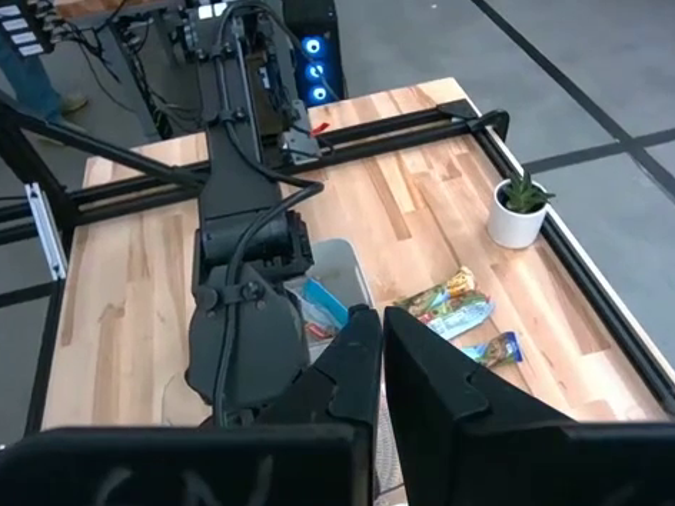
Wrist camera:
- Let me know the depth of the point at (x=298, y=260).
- 317 mm.
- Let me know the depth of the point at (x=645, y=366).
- 542 mm.
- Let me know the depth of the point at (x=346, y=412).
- 61 mm.
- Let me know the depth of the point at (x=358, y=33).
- 2900 mm.
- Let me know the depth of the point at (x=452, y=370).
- 74 mm.
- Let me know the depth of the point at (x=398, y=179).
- 800 mm.
